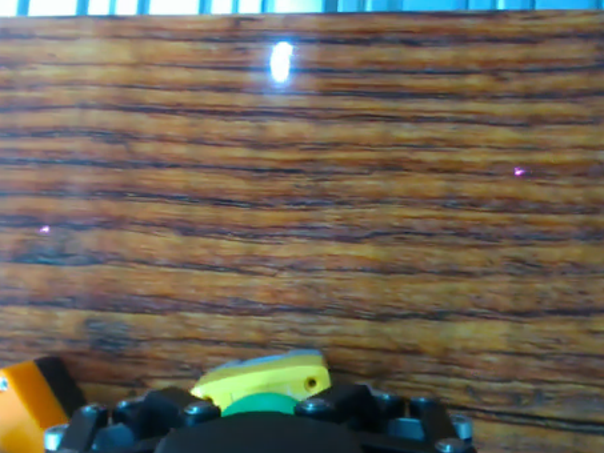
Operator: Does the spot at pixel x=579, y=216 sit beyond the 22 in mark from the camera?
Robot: no
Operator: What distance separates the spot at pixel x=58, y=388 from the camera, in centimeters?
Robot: 33.7 cm
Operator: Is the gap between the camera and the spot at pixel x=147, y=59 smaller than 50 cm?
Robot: yes
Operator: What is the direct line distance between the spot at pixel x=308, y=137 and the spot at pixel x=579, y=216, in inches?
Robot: 6.5 in
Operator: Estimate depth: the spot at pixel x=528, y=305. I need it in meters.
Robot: 0.359 m
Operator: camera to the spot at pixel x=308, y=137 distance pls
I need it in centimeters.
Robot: 36.8 cm
